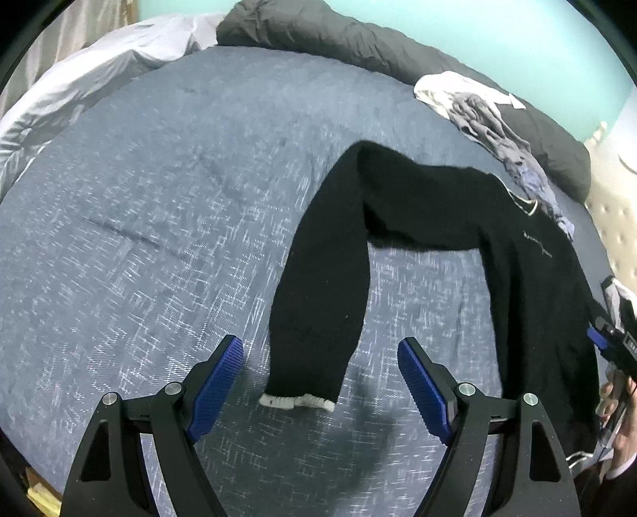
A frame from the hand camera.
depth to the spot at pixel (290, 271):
0.184 m
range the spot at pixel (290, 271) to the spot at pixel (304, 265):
0.012 m
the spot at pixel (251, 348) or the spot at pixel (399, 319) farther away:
the spot at pixel (399, 319)
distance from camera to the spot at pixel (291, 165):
0.266 m
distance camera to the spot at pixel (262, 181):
0.241 m
